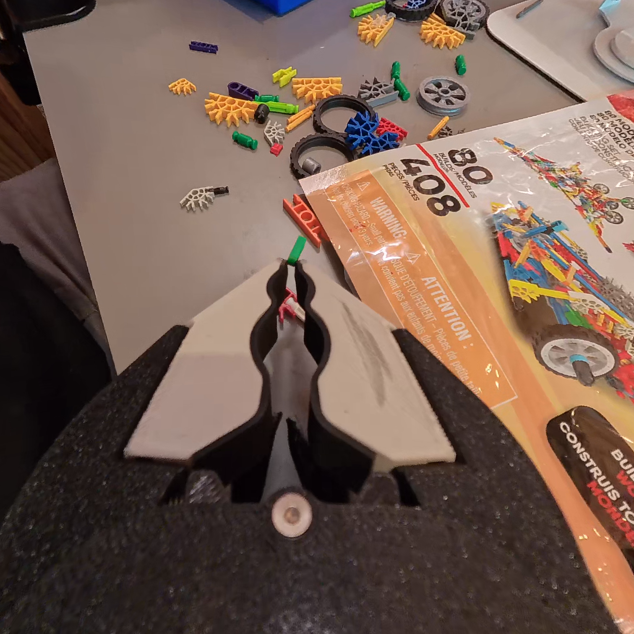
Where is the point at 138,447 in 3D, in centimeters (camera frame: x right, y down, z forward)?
(-3.5, 2.5, 6.4)

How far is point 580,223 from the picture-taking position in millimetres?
212

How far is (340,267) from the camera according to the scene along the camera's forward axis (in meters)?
0.193

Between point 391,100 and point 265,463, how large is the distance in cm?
26.1

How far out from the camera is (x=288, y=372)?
16.9cm

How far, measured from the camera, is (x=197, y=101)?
0.773 ft

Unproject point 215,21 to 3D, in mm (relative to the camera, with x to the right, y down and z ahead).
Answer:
(-90, -258, 274)

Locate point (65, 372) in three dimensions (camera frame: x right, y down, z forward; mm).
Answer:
(-167, 36, 214)

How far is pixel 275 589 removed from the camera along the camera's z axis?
46mm

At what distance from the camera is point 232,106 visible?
0.750 ft

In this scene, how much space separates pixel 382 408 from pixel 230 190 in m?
0.181

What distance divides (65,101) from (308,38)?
19.9cm

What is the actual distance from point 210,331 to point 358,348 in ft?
0.134

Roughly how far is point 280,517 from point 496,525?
3.5 cm

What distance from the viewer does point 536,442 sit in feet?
0.498

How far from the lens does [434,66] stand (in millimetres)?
272

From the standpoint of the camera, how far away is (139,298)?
0.176 meters
